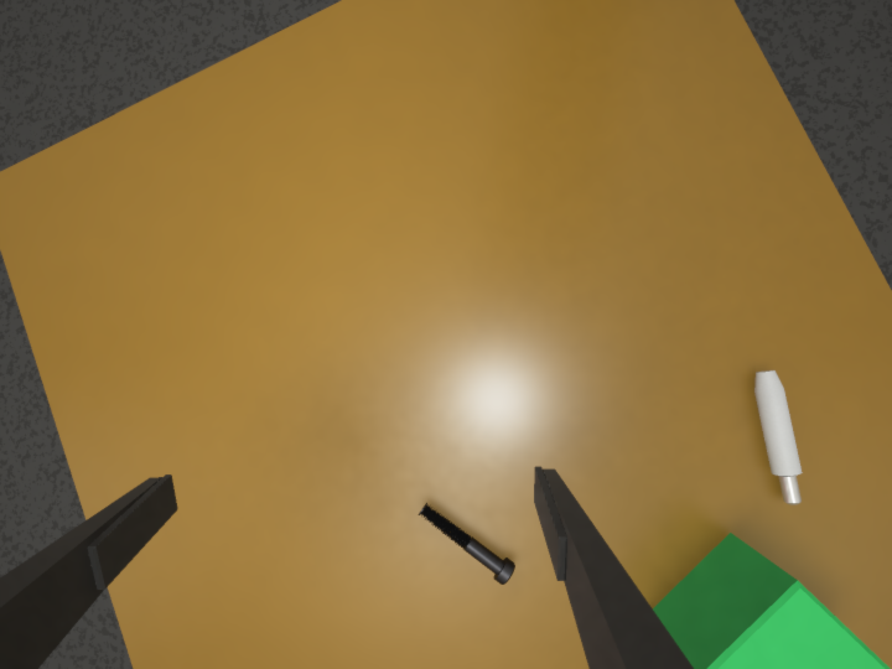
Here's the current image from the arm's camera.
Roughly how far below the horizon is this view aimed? around 82°
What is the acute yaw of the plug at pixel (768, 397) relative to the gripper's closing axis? around 83°
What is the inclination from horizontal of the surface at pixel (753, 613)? around 89°
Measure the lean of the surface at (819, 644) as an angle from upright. around 90°
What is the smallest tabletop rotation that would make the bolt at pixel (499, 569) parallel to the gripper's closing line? around 36°
